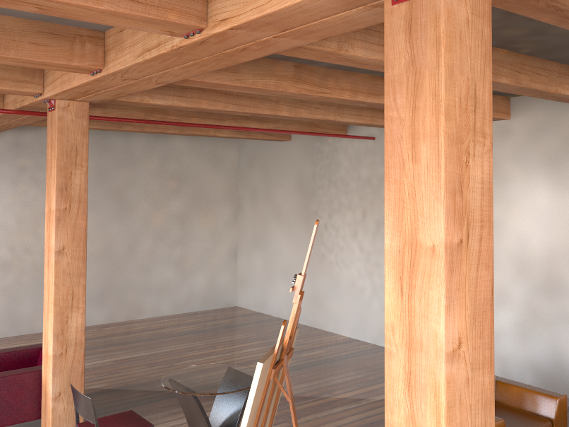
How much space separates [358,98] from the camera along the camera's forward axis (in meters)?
5.85

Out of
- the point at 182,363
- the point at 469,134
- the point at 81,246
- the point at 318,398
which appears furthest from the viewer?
the point at 182,363

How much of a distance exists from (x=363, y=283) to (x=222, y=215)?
12.2ft

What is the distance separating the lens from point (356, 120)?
783 centimetres

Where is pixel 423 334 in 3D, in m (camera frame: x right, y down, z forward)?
(0.49, 0.43, 2.25)

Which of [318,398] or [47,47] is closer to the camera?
[47,47]

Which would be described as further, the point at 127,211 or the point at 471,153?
the point at 127,211

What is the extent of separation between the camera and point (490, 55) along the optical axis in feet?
7.52

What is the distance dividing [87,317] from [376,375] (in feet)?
17.2

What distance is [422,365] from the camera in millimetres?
2254

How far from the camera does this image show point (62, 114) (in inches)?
224

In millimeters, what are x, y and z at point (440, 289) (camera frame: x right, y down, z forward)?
(543, 263, 2174)

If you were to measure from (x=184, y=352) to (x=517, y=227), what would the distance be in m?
4.79

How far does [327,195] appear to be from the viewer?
399 inches

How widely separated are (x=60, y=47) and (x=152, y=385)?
4520 millimetres

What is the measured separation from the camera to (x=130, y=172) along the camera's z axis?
1101 centimetres

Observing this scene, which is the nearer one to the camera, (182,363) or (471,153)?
(471,153)

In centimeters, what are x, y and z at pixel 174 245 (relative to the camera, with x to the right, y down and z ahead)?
(-200, 57, 1157)

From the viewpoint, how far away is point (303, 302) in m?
10.7

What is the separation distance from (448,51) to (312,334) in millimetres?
8253

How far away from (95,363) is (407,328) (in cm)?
697

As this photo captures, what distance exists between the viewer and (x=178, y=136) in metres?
11.5

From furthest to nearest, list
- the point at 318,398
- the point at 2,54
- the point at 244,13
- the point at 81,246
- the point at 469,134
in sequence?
1. the point at 318,398
2. the point at 81,246
3. the point at 2,54
4. the point at 244,13
5. the point at 469,134
